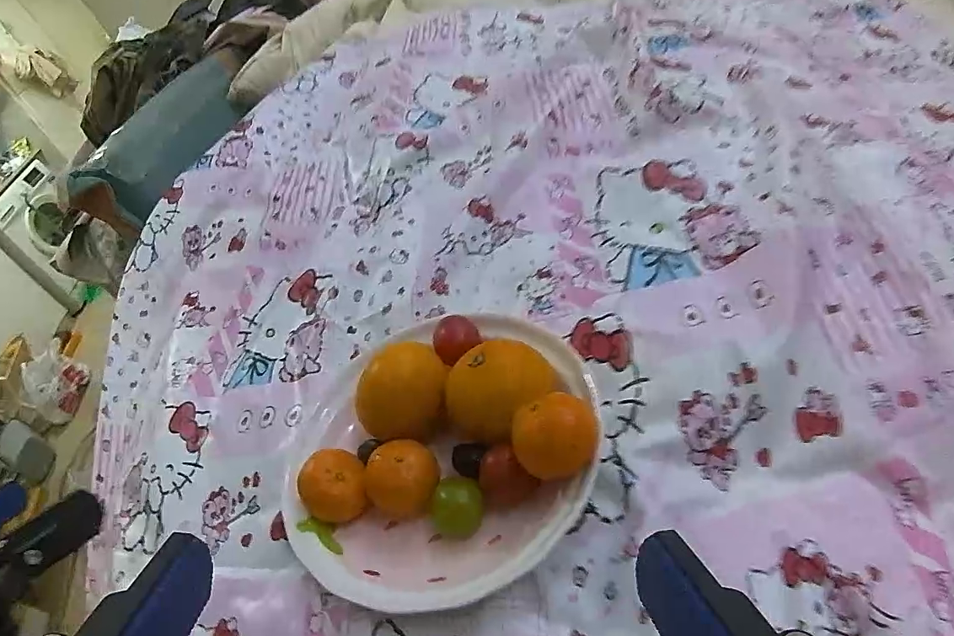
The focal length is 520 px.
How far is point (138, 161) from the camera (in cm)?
52.9
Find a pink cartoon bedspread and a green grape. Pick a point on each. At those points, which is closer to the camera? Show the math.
Pink cartoon bedspread: at (781, 419), depth ≈ 22.6 cm
Green grape: at (457, 508), depth ≈ 27.1 cm
Comparison: 22.6 < 27.1
Answer: pink cartoon bedspread
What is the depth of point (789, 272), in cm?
24.3
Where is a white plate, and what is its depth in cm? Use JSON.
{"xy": [360, 579], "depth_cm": 26.6}
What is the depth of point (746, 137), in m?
0.318
